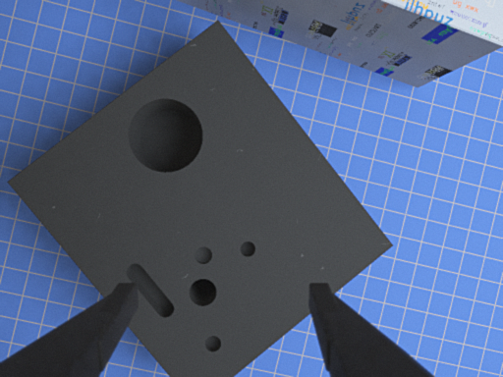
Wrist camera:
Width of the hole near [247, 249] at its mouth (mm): 10 millimeters
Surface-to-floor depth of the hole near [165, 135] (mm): 41 millimeters
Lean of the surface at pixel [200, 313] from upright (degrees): 90°
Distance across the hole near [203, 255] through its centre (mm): 11 millimeters
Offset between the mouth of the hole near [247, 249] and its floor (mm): 8 millimeters
